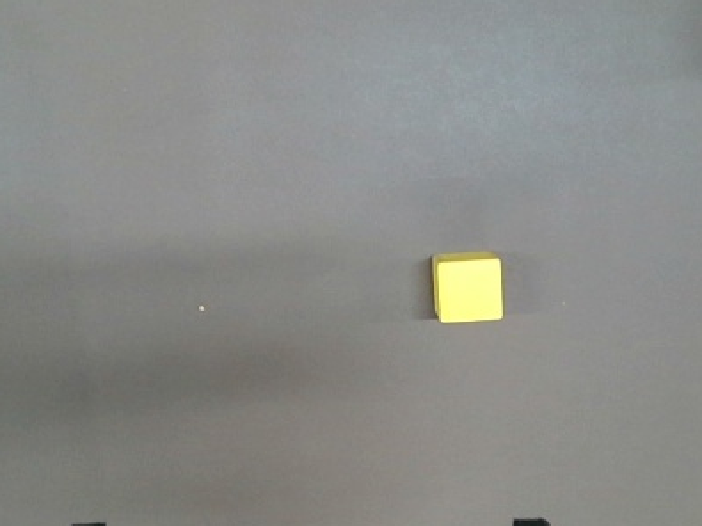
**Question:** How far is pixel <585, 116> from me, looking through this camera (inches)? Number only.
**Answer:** 22.2

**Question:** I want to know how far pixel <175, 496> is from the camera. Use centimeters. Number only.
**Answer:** 62.5

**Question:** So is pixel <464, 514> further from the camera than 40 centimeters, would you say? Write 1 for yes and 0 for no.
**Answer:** 1

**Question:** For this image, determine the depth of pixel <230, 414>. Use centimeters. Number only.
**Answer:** 61.2

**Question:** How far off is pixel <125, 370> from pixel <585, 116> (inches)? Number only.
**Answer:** 17.7

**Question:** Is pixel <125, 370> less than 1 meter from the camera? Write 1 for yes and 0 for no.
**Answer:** 1

